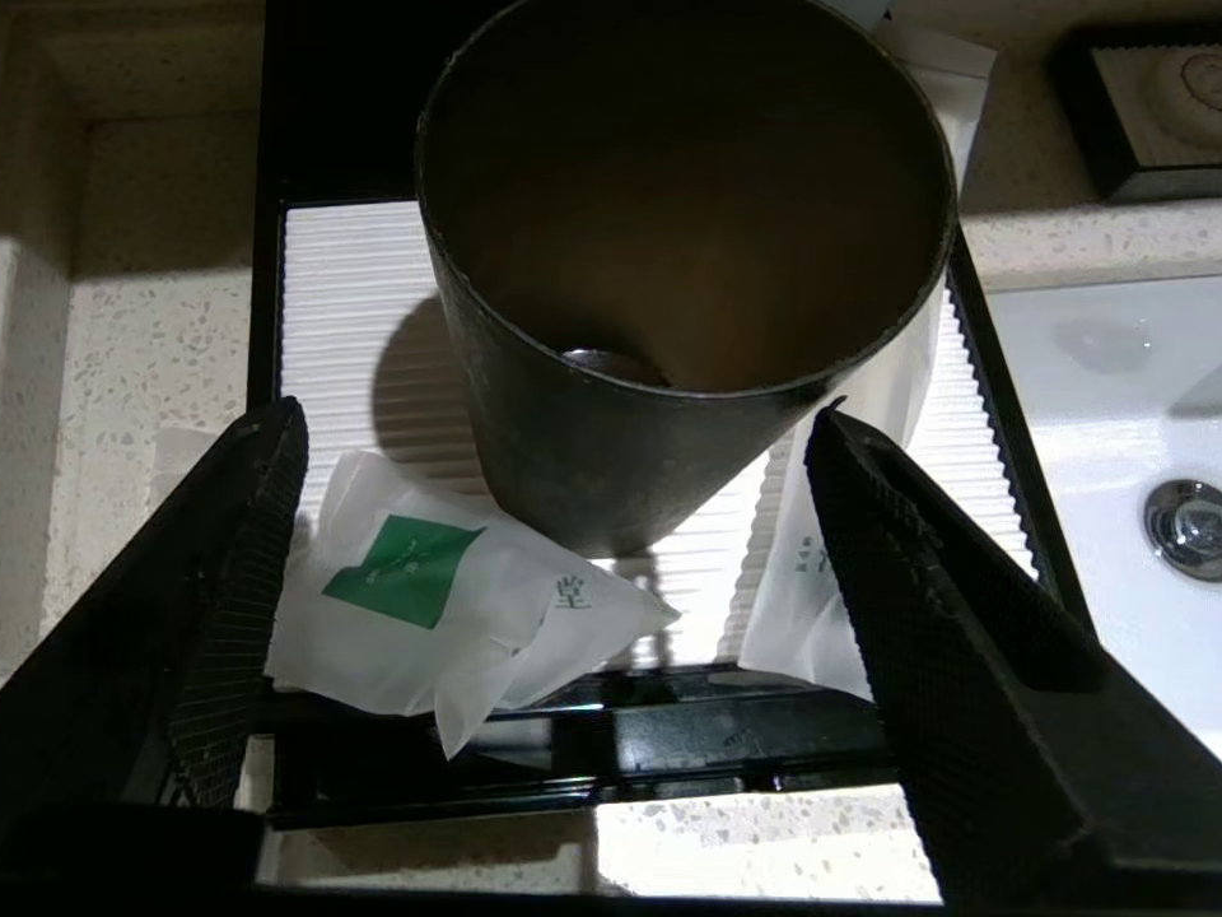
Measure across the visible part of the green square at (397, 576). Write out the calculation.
Physical size ≈ 2.4 cm
Opposite edges: (385, 614), (417, 520)
Size in the image = √((417 - 385)² + (614 - 520)²) = 99 px
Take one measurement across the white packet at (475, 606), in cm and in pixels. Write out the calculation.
Physical size ≈ 4.6 cm
Opposite edges: (429, 709), (514, 520)
Size in the image = √((514 - 429)² + (709 - 520)²) = 207 px
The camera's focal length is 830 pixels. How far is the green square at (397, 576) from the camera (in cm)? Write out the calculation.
Distance from the camera = focal length · physical size / size in the image = 830 · 2.4 / 99 = 20.1 cm
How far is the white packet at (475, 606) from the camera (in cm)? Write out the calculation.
Distance from the camera = focal length · physical size / size in the image = 830 · 4.6 / 207 = 18.4 cm
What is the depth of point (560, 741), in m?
0.210
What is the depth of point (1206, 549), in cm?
43.4
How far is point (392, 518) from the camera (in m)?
0.200
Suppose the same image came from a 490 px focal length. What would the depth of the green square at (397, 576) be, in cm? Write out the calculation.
Distance from the camera = focal length · physical size / size in the image = 490 · 2.4 / 99 = 11.9 cm
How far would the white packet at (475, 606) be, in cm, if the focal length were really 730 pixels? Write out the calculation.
Distance from the camera = focal length · physical size / size in the image = 730 · 4.6 / 207 = 16.2 cm
